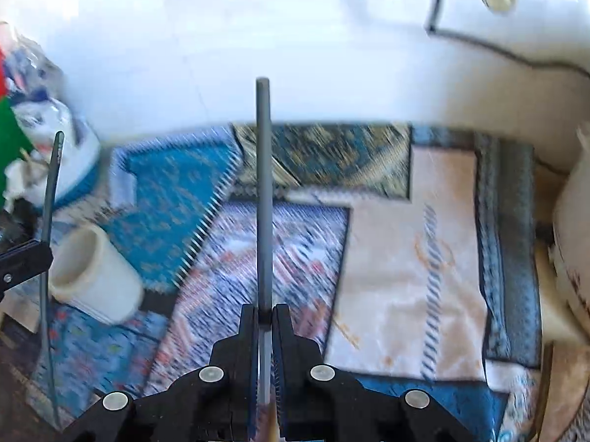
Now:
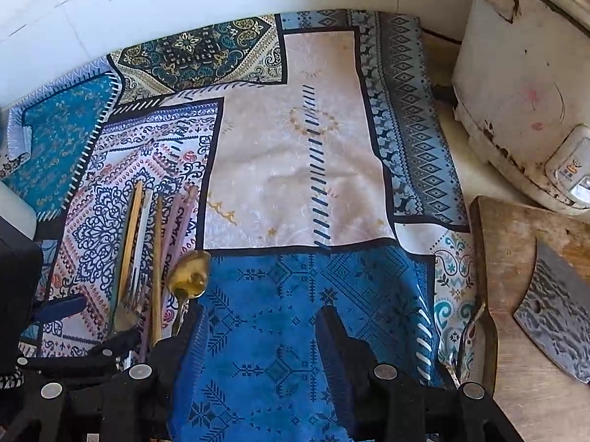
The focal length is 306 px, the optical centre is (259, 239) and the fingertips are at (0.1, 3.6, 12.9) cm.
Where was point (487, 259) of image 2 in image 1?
[548, 399]
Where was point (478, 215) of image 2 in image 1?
[551, 359]
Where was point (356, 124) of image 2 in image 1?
[468, 257]
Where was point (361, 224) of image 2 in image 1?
[462, 363]
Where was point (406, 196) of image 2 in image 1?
[500, 338]
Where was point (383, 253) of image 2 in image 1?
[475, 392]
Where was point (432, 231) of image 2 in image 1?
[513, 372]
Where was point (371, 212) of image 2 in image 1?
[472, 353]
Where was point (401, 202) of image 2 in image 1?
[495, 344]
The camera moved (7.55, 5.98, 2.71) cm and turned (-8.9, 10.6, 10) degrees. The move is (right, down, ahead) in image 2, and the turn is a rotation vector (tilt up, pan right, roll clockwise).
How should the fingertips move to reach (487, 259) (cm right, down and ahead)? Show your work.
In image 1: (548, 399)
Lens distortion: too large to triangulate
Depth by eye ≈ 19.9 cm
Right of the camera ≈ 18.7 cm
Down from the camera ≈ 1.6 cm
Offset = (right, down, depth) - fingertips = (18.7, 1.6, 19.9) - (0.1, 3.6, 12.9) = (18.6, -2.0, 7.0) cm
Between the fingers? no
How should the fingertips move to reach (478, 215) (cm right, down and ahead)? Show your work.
In image 1: (551, 359)
Lens distortion: too large to triangulate
Depth by eye ≈ 22.0 cm
Right of the camera ≈ 19.6 cm
Down from the camera ≈ -2.2 cm
Offset = (right, down, depth) - fingertips = (19.6, -2.2, 22.0) - (0.1, 3.6, 12.9) = (19.5, -5.8, 9.1) cm
Between the fingers? no
